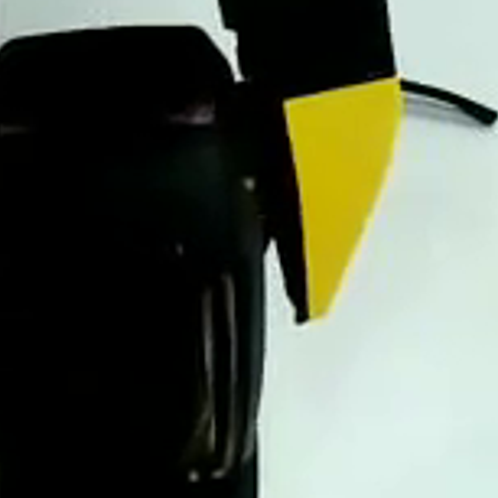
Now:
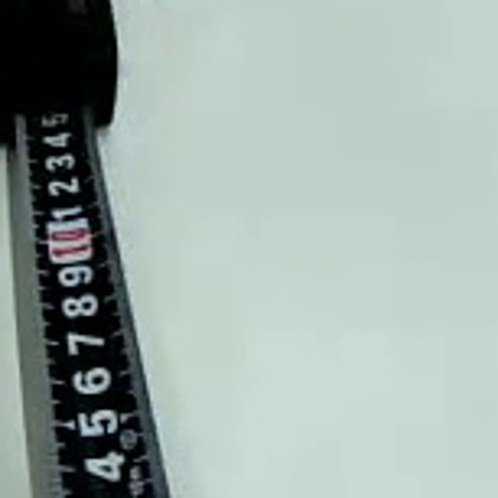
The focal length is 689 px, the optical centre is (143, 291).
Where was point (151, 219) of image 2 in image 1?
out of view
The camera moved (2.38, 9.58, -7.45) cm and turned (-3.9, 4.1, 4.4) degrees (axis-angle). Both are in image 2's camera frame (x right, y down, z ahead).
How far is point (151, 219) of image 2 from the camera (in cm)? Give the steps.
Match in image 1: out of view, so can't triangulate
Depth: about 19.0 cm
